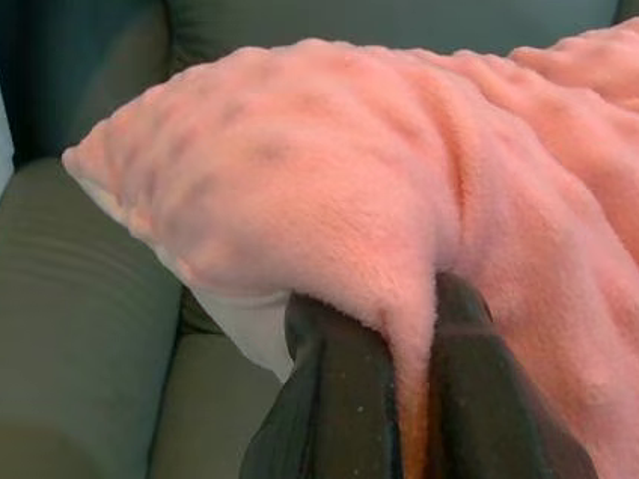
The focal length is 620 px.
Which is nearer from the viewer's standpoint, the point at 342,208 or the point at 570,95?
the point at 342,208

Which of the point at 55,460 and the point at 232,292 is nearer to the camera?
the point at 232,292

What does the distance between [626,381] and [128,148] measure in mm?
134

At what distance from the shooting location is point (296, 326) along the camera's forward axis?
0.083 meters

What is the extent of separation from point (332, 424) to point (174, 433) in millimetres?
564

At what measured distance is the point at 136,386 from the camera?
0.543 metres

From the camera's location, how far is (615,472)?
0.088 m

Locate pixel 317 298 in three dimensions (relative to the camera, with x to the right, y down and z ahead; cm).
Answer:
(0.0, 0.8, 8.4)

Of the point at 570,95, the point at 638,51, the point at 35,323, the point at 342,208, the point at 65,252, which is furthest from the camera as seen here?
the point at 65,252

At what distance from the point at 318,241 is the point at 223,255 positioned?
0.97 inches

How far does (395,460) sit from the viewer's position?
0.060 meters

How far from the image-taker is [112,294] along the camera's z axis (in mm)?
571

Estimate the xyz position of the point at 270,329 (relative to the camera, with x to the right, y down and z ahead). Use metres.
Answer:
(-0.008, 0.015, 0.102)

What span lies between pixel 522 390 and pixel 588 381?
35 mm

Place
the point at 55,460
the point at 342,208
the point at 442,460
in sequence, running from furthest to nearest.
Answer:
the point at 55,460
the point at 342,208
the point at 442,460

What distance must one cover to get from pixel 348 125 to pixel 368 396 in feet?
0.185

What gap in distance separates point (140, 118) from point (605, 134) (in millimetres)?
118

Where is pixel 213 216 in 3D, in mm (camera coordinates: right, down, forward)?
(-18, -4, 107)

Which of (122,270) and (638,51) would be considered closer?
(638,51)

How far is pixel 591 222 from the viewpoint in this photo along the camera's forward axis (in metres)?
0.117

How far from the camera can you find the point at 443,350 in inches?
2.81

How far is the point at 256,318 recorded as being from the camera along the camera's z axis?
0.103 m

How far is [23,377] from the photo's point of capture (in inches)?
17.81
